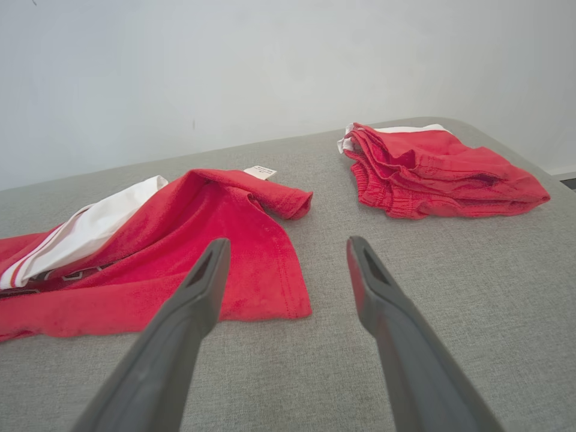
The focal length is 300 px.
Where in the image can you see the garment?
[202,240]

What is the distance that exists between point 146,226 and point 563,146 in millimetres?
945

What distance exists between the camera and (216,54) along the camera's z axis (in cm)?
55.4

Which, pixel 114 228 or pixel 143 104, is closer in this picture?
pixel 114 228

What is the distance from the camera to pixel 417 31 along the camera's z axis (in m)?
0.55

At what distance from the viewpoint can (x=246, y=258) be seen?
0.821ft

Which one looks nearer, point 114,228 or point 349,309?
point 349,309

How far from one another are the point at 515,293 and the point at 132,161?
69.7cm

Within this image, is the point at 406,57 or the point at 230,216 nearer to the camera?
the point at 230,216

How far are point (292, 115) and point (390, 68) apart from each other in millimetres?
213

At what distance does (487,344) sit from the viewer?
182 mm

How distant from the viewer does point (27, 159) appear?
2.060 feet

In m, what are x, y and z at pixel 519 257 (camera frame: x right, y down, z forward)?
(0.193, 0.034, 0.231)

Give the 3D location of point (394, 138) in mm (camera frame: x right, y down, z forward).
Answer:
(108, -78, 296)

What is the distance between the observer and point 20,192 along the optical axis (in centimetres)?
45.0

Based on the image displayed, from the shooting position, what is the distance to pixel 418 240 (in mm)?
256

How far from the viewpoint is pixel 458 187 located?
0.26 metres

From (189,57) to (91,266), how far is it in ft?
1.46
